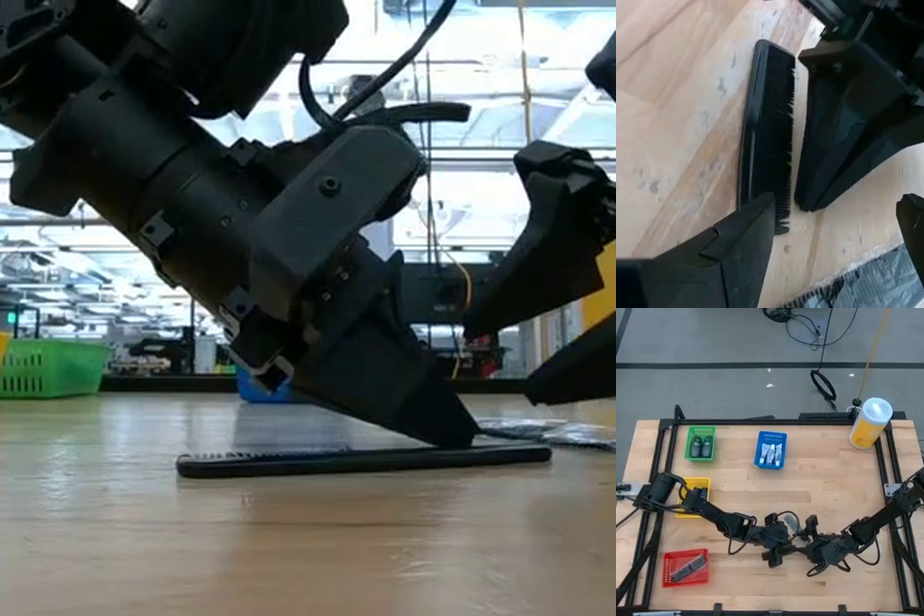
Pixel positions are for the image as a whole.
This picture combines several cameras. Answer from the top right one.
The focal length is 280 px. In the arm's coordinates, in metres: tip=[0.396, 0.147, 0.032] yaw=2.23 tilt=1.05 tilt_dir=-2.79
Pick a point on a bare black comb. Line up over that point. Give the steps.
Bare black comb: pixel (766, 128)
Where the gripper would land: (794, 233)
Error right in the picture ≈ -0.022 m
Error up in the picture ≈ 0.053 m
Picture right, in the arm's axes = (cos(yaw), sin(yaw)) = (cos(2.23), sin(2.23)) = (-0.612, 0.790)
Picture up, in the arm's axes = (-sin(yaw), cos(yaw)) = (-0.790, -0.612)
Move = error right × picture right + error up × picture up = -0.022 × (-0.612, 0.790) + 0.053 × (-0.790, -0.612) = (-0.028, -0.050) m
Goal = tip + move = (0.396, 0.147) + (-0.028, -0.050) = (0.368, 0.097) m
Distance to move = √((-0.028)² + (-0.050)²) = 0.057 m
Lined up before moving (within 0.02 m)? 0.057 ≥ 0.02, so no
